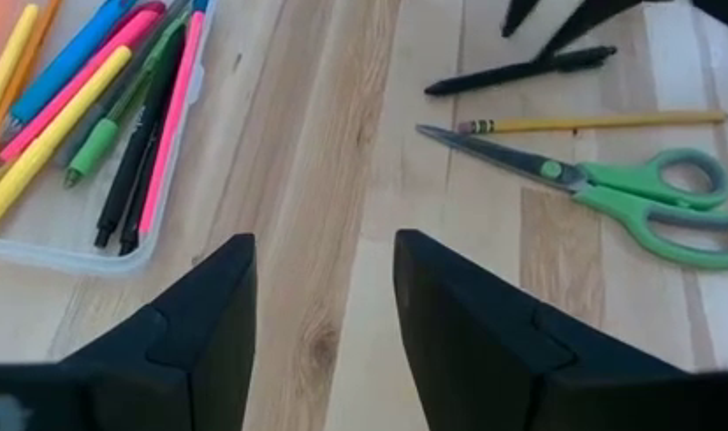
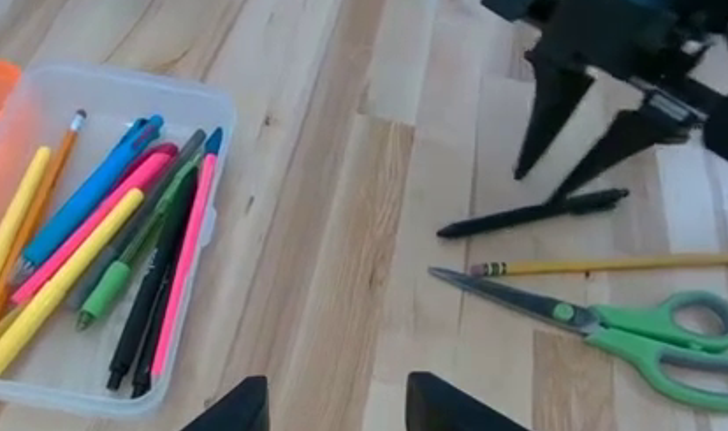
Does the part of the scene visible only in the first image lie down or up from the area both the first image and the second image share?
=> Down.
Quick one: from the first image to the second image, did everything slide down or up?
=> Down.
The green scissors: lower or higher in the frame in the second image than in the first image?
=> Lower.
